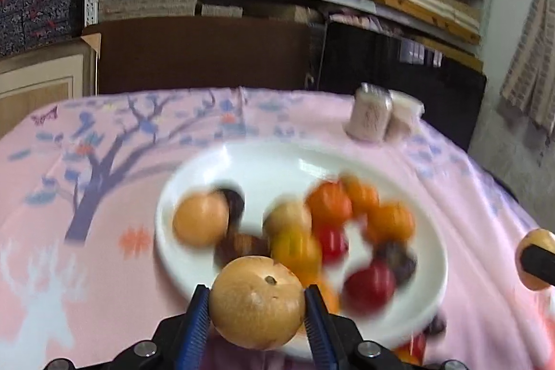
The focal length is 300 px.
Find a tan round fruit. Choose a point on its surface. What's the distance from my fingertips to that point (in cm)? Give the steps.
Where the fingertips would meet: at (255, 298), depth ≈ 13.1 cm
Tan round fruit: at (256, 295), depth ≈ 10.5 cm
Ahead = object depth − fingertip depth = 10.5 − 13.1 = -2.6 cm
Right of the fingertips ≈ 0.0 cm
Down from the fingertips ≈ -0.8 cm
Distance = √(ahead² + right² + down²) = √((-2.6)² + 0.0² + (-0.8)²) = 2.7 cm
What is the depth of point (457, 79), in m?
1.074
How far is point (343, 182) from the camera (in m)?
0.293
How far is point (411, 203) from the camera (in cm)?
28.4
